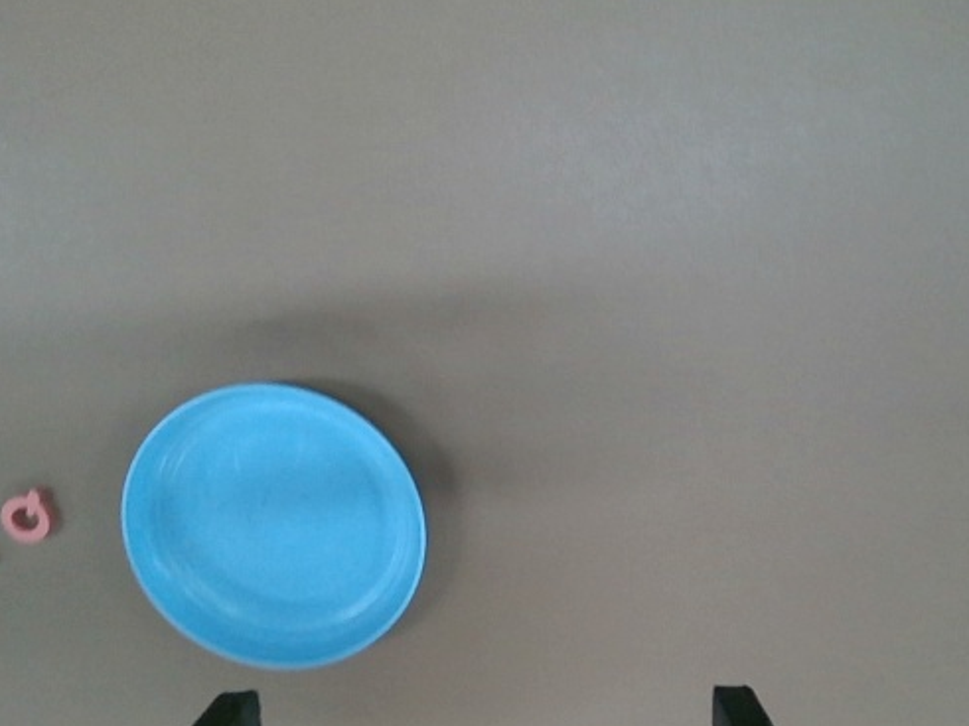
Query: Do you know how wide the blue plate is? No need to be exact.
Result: 8 inches
